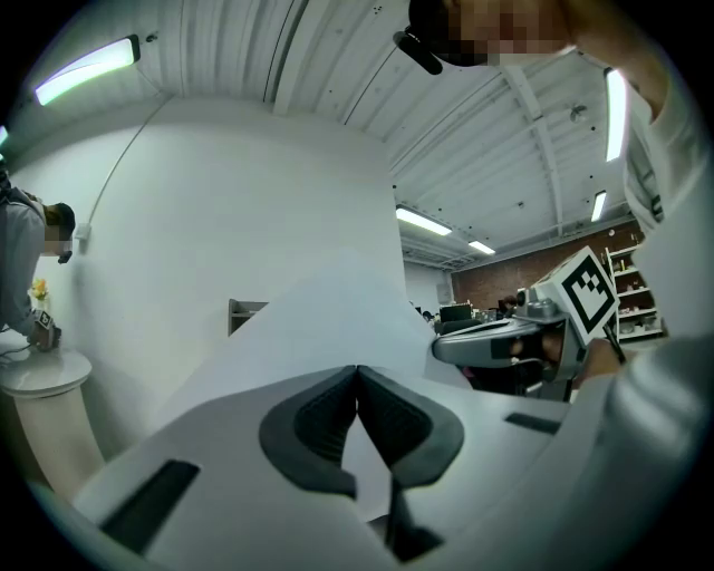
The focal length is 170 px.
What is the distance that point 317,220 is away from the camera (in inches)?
34.91

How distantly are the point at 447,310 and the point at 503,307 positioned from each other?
2394mm

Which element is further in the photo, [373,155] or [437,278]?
[437,278]

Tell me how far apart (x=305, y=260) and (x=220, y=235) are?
0.42m

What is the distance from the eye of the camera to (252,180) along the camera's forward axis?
739mm

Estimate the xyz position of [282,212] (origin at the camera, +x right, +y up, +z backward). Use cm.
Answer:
(-38.8, 37.5, -80.0)

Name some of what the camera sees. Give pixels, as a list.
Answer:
- paper (325,325)

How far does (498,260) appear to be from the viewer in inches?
153.98

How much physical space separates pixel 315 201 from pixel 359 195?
0.34 metres

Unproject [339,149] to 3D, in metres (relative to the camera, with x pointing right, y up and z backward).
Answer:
(-0.132, 1.020, -1.076)

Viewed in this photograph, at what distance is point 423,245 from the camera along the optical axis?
3636 mm

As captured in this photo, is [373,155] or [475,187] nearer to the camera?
[373,155]

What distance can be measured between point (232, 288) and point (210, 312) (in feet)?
0.47

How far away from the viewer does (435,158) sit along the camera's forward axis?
1.55 metres

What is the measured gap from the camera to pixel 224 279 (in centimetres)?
62.3

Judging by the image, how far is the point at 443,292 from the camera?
4.64 meters

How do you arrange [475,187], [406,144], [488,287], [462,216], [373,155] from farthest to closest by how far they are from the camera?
[488,287] > [462,216] > [475,187] > [406,144] > [373,155]

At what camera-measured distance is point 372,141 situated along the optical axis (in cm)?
129.4
